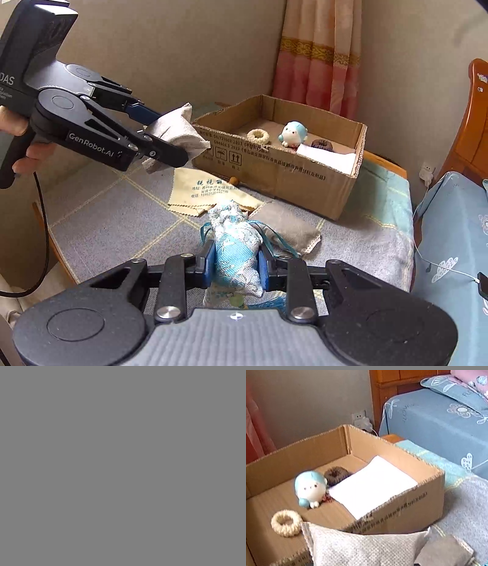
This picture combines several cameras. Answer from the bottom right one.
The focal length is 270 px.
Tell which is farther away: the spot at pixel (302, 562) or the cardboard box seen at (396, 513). The cardboard box seen at (396, 513)
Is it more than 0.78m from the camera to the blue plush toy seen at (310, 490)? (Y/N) N
